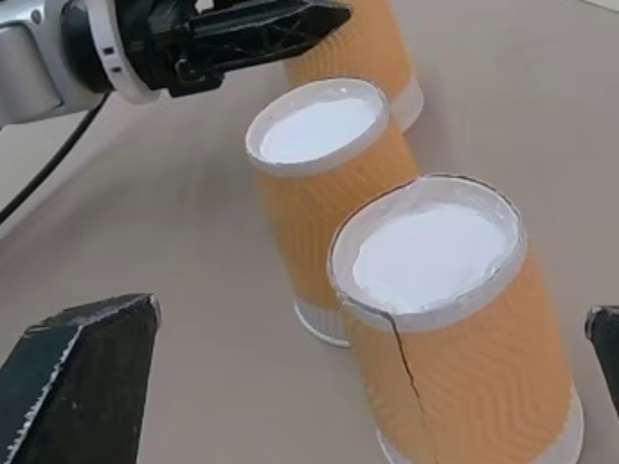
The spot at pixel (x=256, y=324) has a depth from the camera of 30.4 centimetres.
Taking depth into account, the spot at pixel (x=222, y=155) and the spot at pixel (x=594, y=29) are 22.0 centimetres apart.
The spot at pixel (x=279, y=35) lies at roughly 32.8 centimetres from the camera.
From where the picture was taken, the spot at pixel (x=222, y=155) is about 42.1 centimetres away.
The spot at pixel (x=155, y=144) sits 45.7 centimetres from the camera.
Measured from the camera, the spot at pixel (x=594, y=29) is 39.7 centimetres away.
